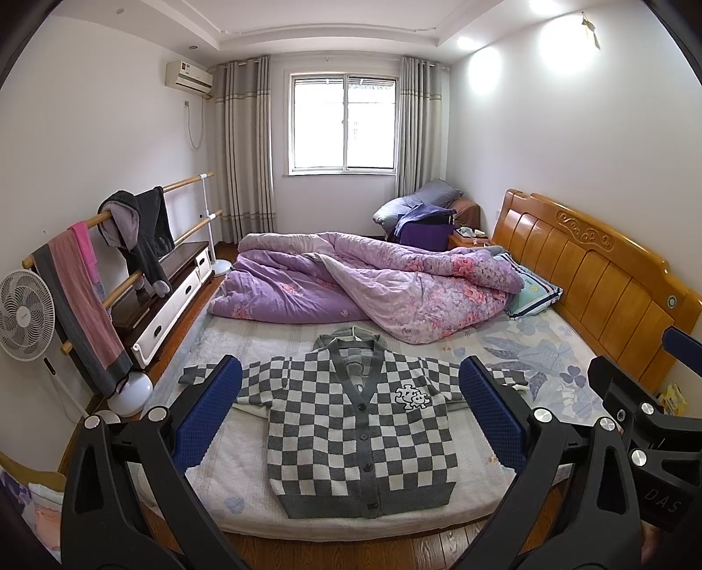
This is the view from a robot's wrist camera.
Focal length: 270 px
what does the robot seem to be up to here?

it looks like it's about to fold the clothing laid out on the bed.

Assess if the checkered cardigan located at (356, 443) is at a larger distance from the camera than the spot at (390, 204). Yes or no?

no

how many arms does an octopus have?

an octopus has eight arms.

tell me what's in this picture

it's a bedroom with a cardigan spread out on a bed, a bunched-up quilt behind it, a fan and a clothes rack on the left, and gripper arms in front.

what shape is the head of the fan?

the fan's head is round.

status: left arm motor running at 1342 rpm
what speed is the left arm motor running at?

1342 rpm

